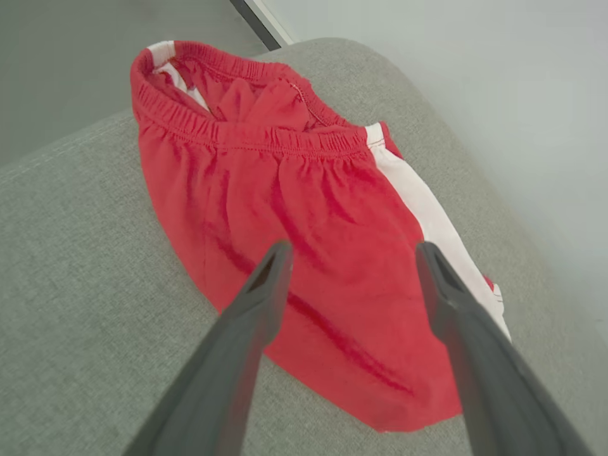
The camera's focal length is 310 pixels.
Input: depth from camera for the red shorts at x=292, y=209
Report lengths in metres. Return JSON.
Output: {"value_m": 0.18}
Input: Find out if the point at x=130, y=253 is farther than 0.41 metres from the camera
Return JSON.
Output: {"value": false}
Input: Find the distance between the red shorts at x=292, y=209 and the point at x=192, y=82. Report lengths in metres. Return JSON.
Output: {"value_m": 0.10}
